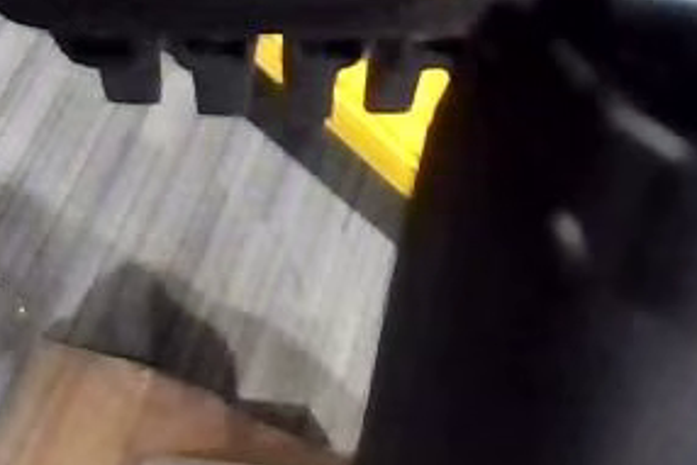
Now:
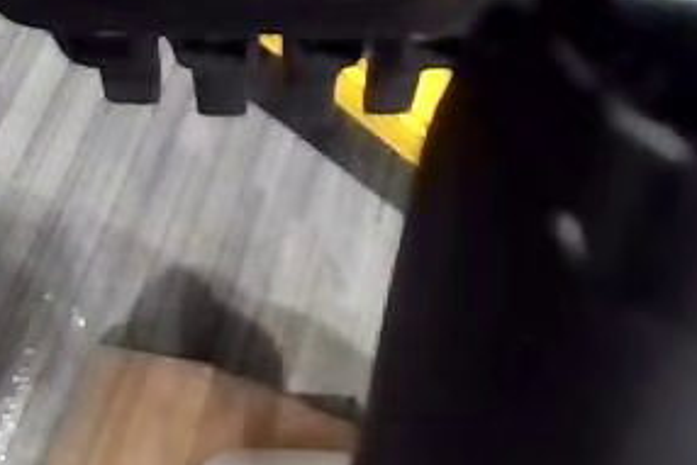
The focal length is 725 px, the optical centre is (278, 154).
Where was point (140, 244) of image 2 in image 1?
[93, 237]
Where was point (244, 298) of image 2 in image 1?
[199, 299]
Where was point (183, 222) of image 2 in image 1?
[141, 218]
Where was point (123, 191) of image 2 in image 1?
[79, 181]
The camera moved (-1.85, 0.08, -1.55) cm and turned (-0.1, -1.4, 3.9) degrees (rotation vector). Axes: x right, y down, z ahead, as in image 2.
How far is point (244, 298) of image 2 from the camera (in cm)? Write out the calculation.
Match in image 1: (199, 299)
Lens distortion: small
Without the rotation = (199, 299) rotated by (0.1, 1.4, -3.9) degrees = (227, 302)
Shift in x = 227 − 244 = -17 px
Pixels from centre = 227 − 278 = -51 px
Depth = (focal length × move right − pixels from centre × move ahead) ÷ shift = (725 × (-1.85) − (-51) × (-1.55)) ÷ (-17) = (-1341.25 − 79.05) ÷ (-17) = -1420.3 ÷ (-17) = 83.5 cm
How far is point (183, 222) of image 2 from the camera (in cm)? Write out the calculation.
Match in image 1: (141, 218)
Lens distortion: small
Without the rotation = (141, 218) rotated by (0.1, 1.4, -3.9) degrees = (164, 225)
Shift in x = 164 − 183 = -19 px
Pixels from centre = 164 − 278 = -114 px
Depth = (focal length × move right − pixels from centre × move ahead) ÷ shift = (725 × (-1.85) − (-114) × (-1.55)) ÷ (-19) = (-1341.25 − 176.7) ÷ (-19) = -1517.95 ÷ (-19) = 79.9 cm
